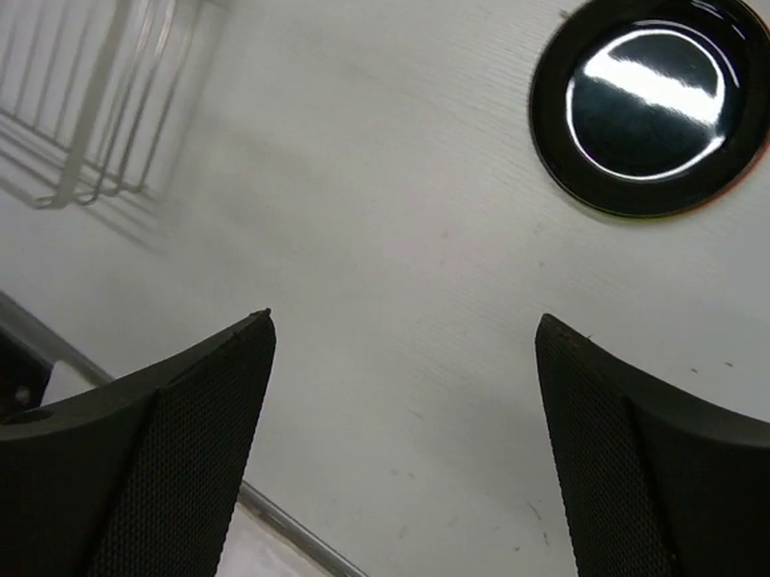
**what sideways move puts the gripper in line with the black plate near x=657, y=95?**
right by 6.1 in

**depth of the black plate**
13.2 in

